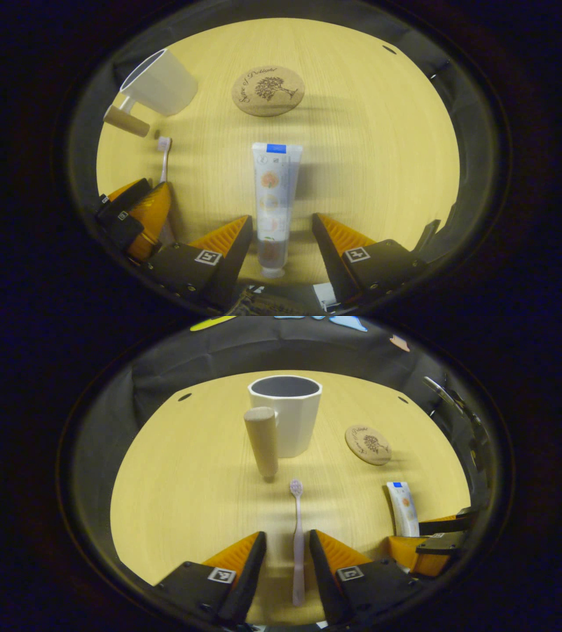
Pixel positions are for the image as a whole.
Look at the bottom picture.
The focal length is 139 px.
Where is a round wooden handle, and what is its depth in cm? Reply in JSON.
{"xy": [261, 441], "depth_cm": 10.8}
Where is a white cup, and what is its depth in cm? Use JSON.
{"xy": [289, 414], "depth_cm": 13.1}
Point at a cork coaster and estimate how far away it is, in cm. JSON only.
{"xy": [368, 445], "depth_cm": 21.3}
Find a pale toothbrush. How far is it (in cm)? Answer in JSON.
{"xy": [297, 540], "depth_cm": 14.5}
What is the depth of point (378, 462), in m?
0.196
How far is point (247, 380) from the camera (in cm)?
38.5
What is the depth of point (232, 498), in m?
0.175
